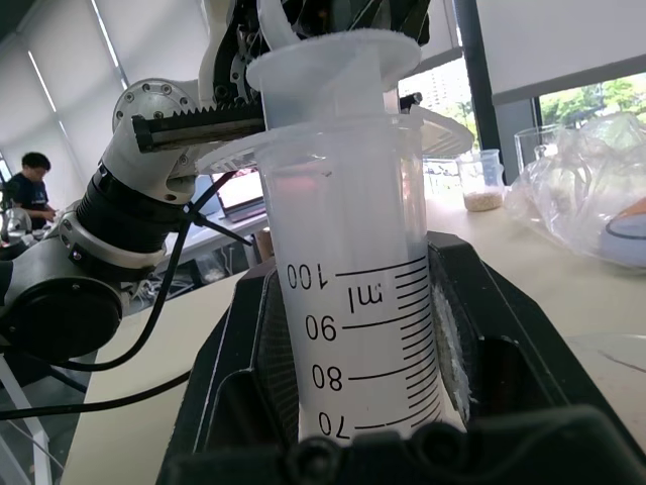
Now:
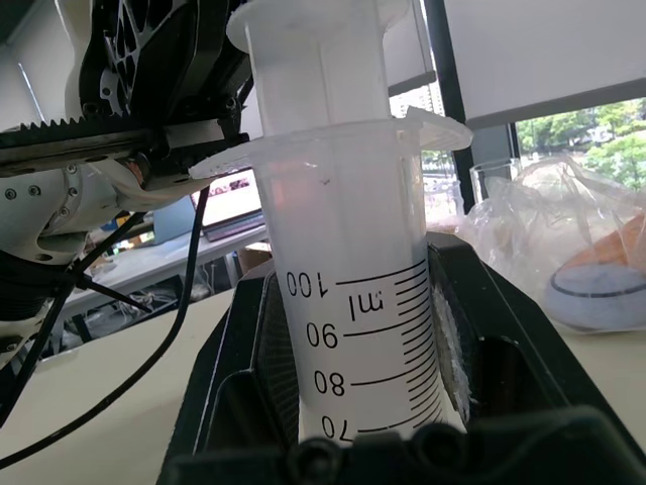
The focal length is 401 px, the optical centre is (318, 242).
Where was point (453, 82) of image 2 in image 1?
[480, 57]
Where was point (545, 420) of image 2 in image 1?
on the gripper
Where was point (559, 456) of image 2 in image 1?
on the gripper
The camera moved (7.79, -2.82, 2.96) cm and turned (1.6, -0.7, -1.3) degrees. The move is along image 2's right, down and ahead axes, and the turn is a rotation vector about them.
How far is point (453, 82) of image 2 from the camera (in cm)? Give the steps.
Match in image 1: (480, 57)
Lens distortion: small
Corrected for the turn = (480, 57) rotated by (-1.6, 0.7, 1.3) degrees = (488, 73)
Disparity in x = 488 - 453 = 35 px
Pixels from centre = 488 - 318 = 170 px
Depth = (focal length * move right - pixels from centre * move ahead) / disparity = (401 * 7.79 - 170 * 2.96) / 35 = (3123.79 - 503.2) / 35 = 2620.59 / 35 = 74.9 cm
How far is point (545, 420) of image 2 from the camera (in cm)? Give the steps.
Match in image 1: it moves with the camera, so can't triangulate
Estimated depth ≈ 5.7 cm
